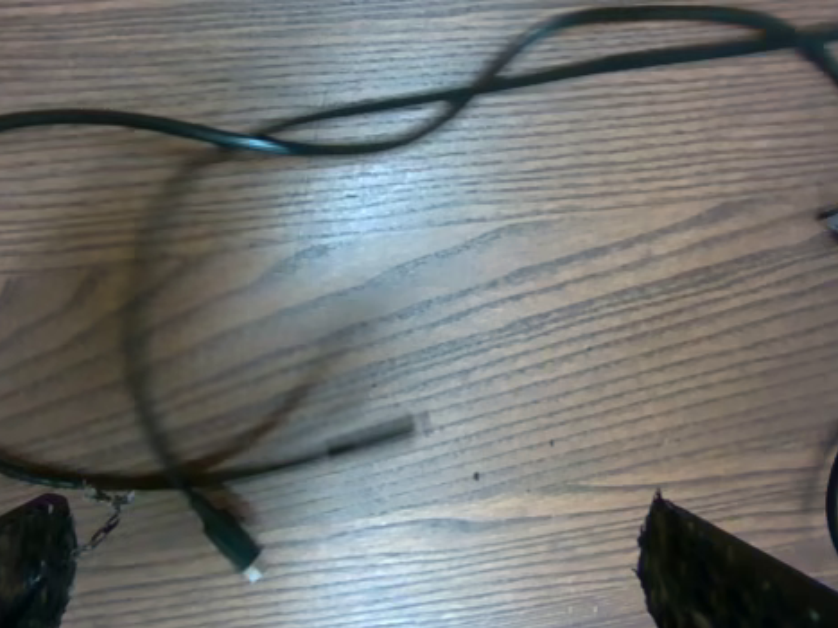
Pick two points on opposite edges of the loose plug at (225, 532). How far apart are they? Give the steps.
True size ≈ 4.9 cm
Edges: (187, 488), (259, 571)
Size in the image = √((259 - 187)² + (571 - 488)²) = 110 px
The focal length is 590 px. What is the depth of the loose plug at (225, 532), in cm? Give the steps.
Distance from the camera = focal length · true size / size in the image = 590 · 4.9 / 110 = 26.3 cm
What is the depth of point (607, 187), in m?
0.244
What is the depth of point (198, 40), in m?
0.214
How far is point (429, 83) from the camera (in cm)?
22.7
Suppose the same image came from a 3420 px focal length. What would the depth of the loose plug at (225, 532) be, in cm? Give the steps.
Distance from the camera = focal length · true size / size in the image = 3420 · 4.9 / 110 = 152.3 cm
